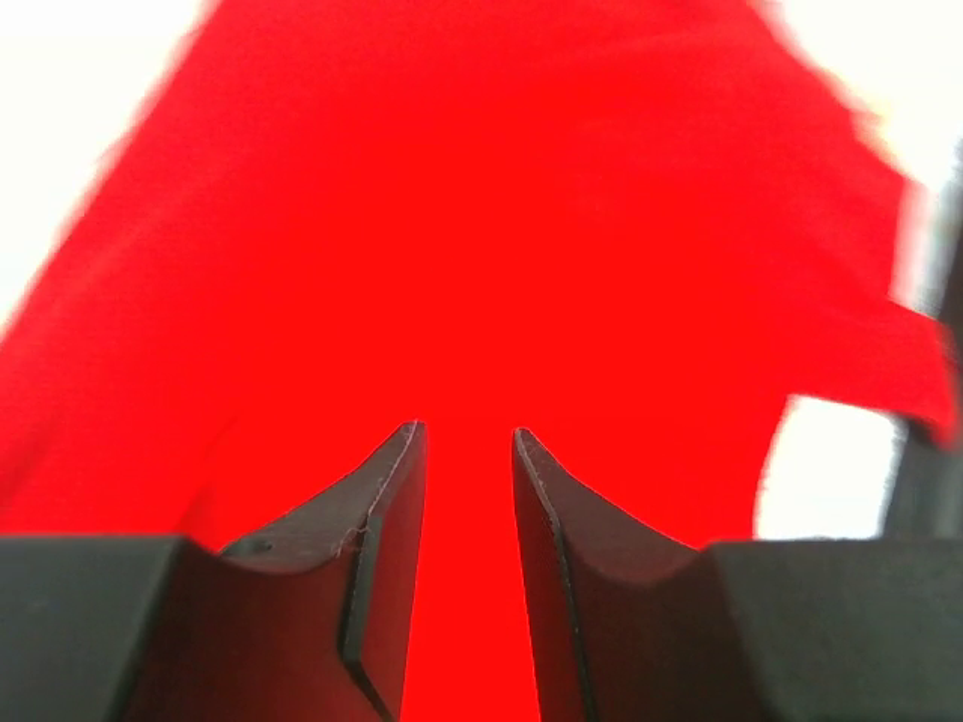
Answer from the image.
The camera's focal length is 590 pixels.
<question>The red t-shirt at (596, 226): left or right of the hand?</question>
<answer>Right</answer>
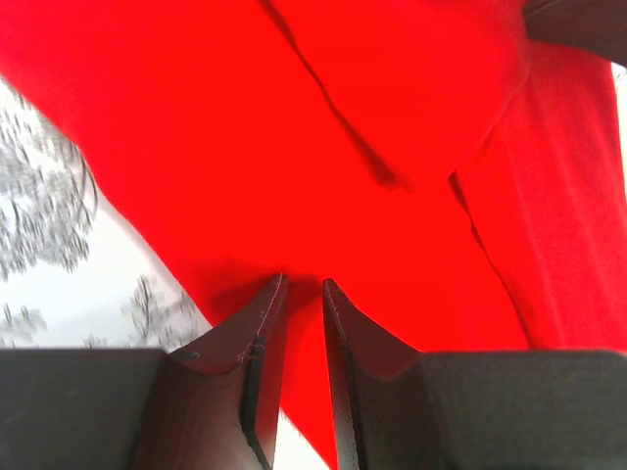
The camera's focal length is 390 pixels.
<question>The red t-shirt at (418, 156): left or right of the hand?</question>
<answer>Right</answer>
